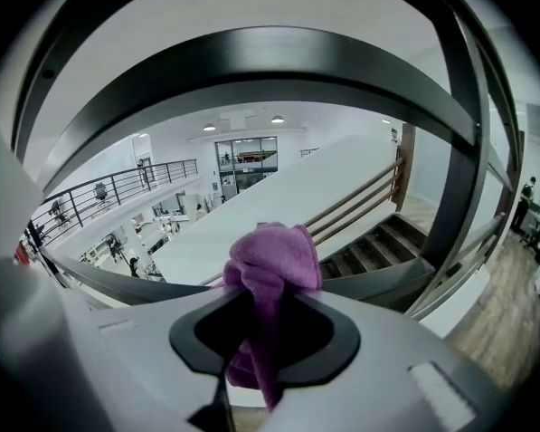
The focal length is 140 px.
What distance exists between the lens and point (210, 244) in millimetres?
1910

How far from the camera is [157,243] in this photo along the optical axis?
161.68 inches

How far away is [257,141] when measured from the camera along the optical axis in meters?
7.028

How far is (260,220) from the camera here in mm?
1740

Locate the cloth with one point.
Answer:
(274, 262)

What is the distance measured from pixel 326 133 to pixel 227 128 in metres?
4.888

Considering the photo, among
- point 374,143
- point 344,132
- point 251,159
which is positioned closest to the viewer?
point 374,143

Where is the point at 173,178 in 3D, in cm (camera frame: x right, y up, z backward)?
(-431.4, 167.3, -521.1)

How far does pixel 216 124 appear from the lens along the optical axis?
19.110 feet

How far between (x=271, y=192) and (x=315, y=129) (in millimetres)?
4906

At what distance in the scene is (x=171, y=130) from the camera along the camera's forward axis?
14.986 feet

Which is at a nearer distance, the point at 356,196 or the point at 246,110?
the point at 356,196

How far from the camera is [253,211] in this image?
1698 mm

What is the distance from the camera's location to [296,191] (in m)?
1.591

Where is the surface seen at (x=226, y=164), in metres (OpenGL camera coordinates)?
(-2.541, 3.038, -7.508)

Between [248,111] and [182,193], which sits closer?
[248,111]

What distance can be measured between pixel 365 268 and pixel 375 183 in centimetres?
108.6

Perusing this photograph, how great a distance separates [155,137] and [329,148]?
5.976m

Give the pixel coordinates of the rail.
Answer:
(374, 283)
